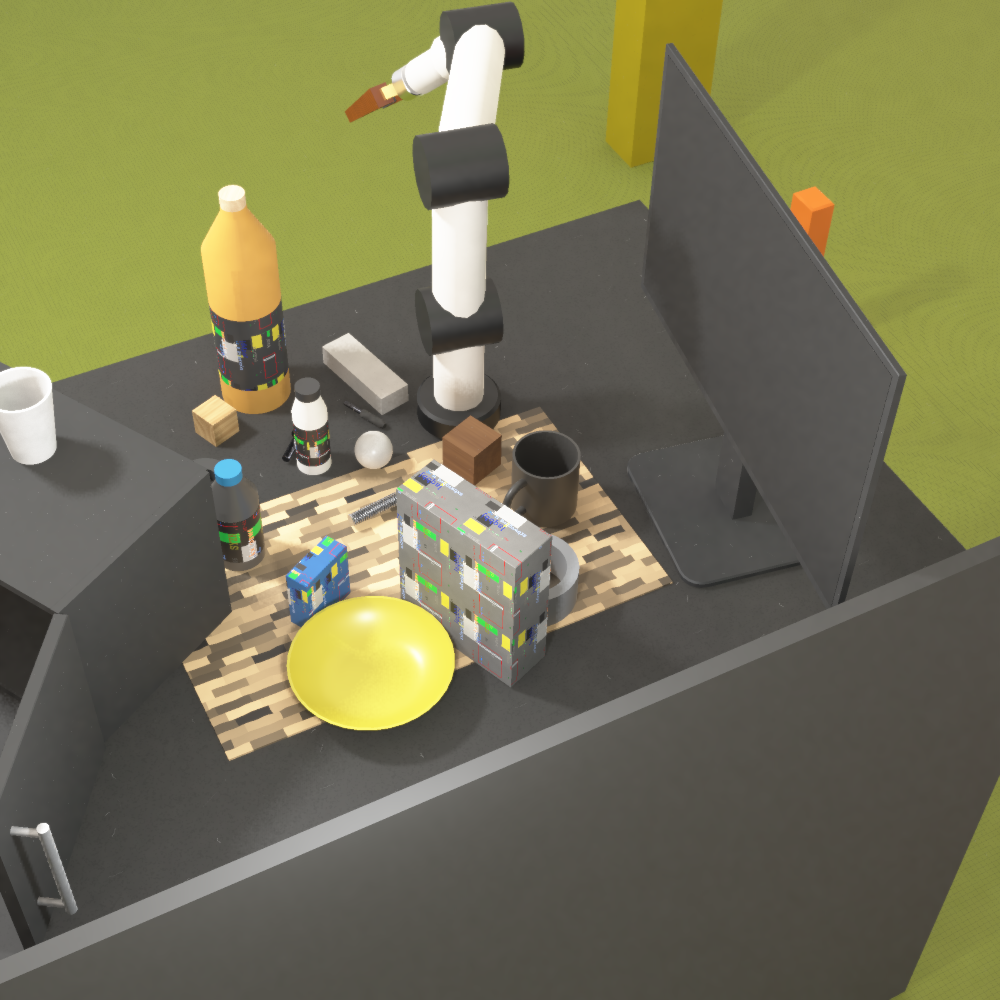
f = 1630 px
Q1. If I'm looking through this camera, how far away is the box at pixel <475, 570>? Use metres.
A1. approx. 1.69 m

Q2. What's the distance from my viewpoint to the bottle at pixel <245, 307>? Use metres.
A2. approx. 1.94 m

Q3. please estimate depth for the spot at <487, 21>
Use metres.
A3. approx. 2.00 m

